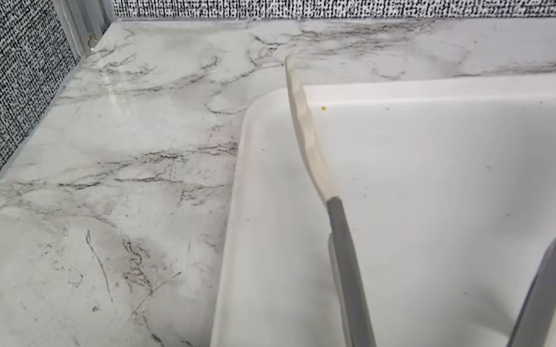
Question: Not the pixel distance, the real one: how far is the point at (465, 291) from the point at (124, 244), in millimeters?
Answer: 173 mm

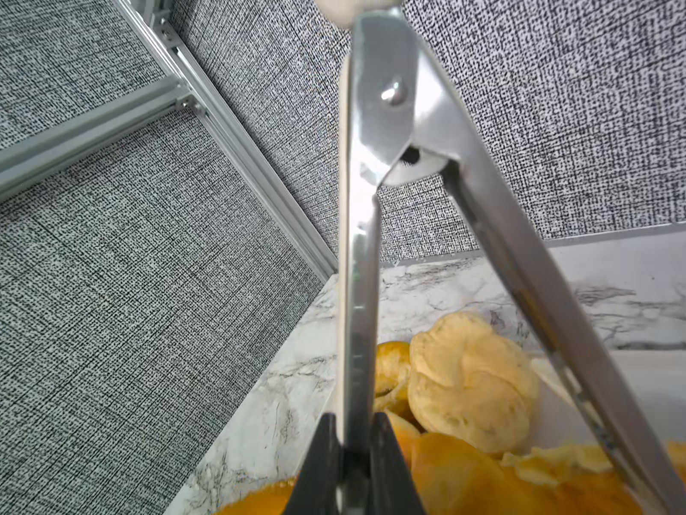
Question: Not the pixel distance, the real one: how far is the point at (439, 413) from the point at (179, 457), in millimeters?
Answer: 428 mm

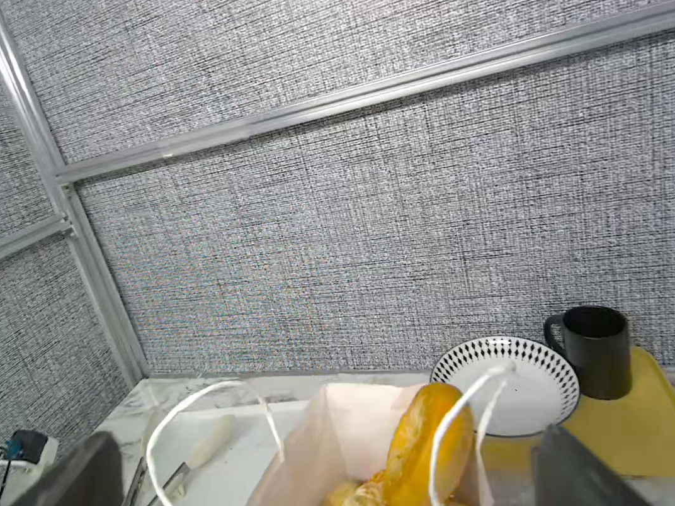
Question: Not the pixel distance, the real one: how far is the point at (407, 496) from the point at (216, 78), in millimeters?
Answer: 663 mm

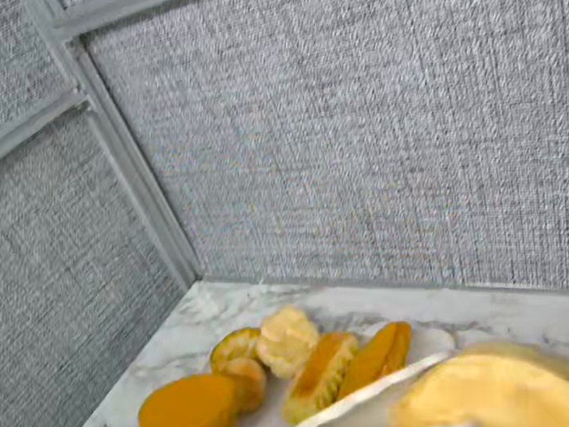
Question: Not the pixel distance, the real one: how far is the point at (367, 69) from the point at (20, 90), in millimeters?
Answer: 522 mm

